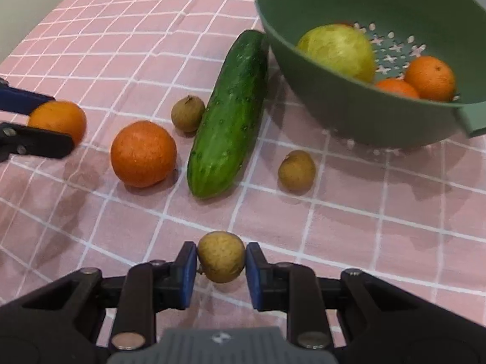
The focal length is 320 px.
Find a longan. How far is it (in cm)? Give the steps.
Position in the image: (220, 256)
Endpoints: (221, 230), (221, 283)
Size in pixels = 283 - 230 = 53 px
Physical size ≈ 2.3 cm
Distance = focal length * physical size / size in pixels = 320 * 2.3 / 53 = 13.9 cm
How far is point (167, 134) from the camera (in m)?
0.21
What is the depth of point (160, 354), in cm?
5.2
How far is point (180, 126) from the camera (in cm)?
23.4
